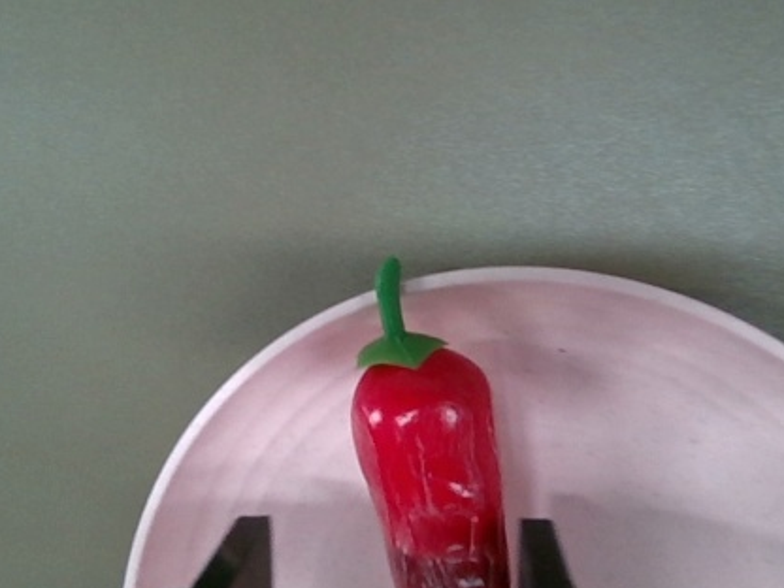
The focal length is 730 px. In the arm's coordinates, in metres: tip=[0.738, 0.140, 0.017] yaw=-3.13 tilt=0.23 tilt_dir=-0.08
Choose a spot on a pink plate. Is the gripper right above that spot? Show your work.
Pink plate: pixel (717, 485)
Spot straight below the gripper: (393, 553)
Offset right in the image ≈ 0.070 m
Offset up in the image ≈ 0.015 m
Image right, in the arm's axes = (cos(yaw), sin(yaw)) = (cos(-3.13), sin(-3.13)) = (-1.000, -0.012)
Image up, in the arm's axes = (-sin(yaw), cos(yaw)) = (0.012, -1.000)
Move = offset right * image right + offset up * image up = 0.070 * (-1.000, -0.012) + 0.015 * (0.012, -1.000) = (-0.070, -0.016) m
Goal = tip + move = (0.738, 0.140) + (-0.070, -0.016) = (0.668, 0.124) m
Distance to move = sqrt((-0.070)^2 + (-0.016)^2) = 0.072 m
Lined up (within 0.02 m)? 0.072 >= 0.02, so no
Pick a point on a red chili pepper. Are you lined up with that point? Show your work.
Red chili pepper: pixel (423, 400)
Spot straight below the gripper: (393, 553)
Offset right in the image ≈ 0.011 m
Offset up in the image ≈ 0.038 m
Image right, in the arm's axes = (cos(yaw), sin(yaw)) = (cos(-3.13), sin(-3.13)) = (-1.000, -0.012)
Image up, in the arm's axes = (-sin(yaw), cos(yaw)) = (0.012, -1.000)
Move = offset right * image right + offset up * image up = 0.011 * (-1.000, -0.012) + 0.038 * (0.012, -1.000) = (-0.011, -0.038) m
Goal = tip + move = (0.738, 0.140) + (-0.011, -0.038) = (0.727, 0.102) m
Distance to move = sqrt((-0.011)^2 + (-0.038)^2) = 0.040 m
Lined up (within 0.02 m)? 0.040 >= 0.02, so no
